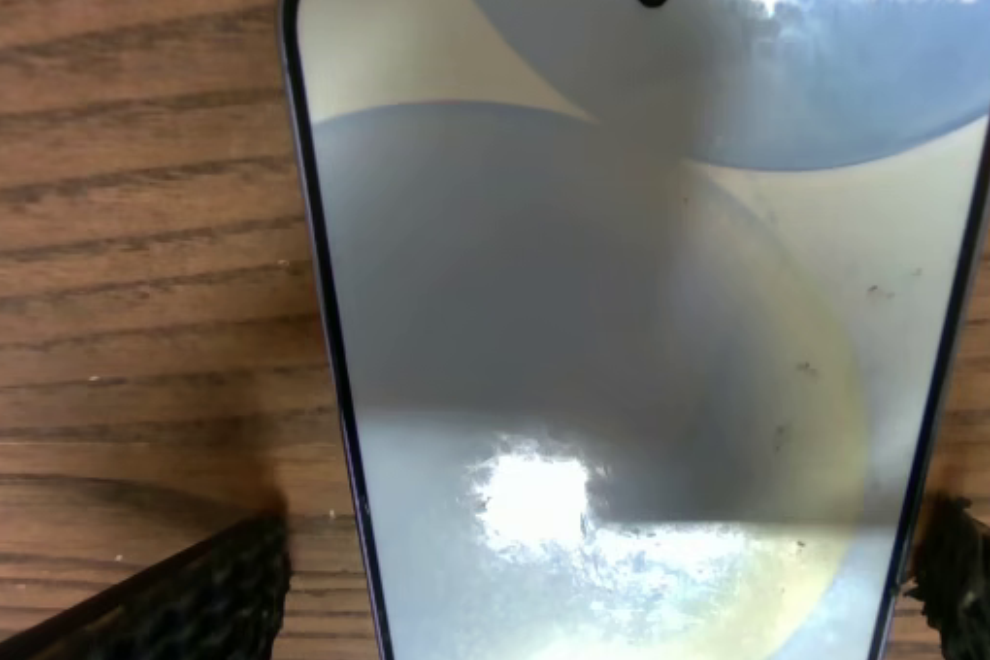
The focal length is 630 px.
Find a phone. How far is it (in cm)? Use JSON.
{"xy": [651, 175], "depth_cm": 6.9}
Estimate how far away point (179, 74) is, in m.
0.071
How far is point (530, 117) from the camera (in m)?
0.067
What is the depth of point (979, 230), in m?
0.072
